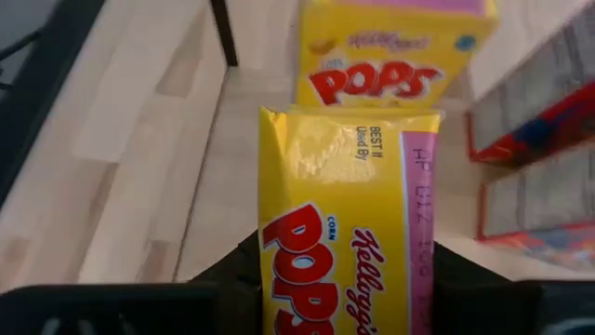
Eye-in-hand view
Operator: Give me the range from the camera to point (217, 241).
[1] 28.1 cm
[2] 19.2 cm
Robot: [2] 19.2 cm
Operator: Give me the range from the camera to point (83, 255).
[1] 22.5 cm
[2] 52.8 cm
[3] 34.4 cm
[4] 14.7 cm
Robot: [1] 22.5 cm
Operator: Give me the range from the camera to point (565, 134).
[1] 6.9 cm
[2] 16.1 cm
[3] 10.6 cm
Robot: [2] 16.1 cm
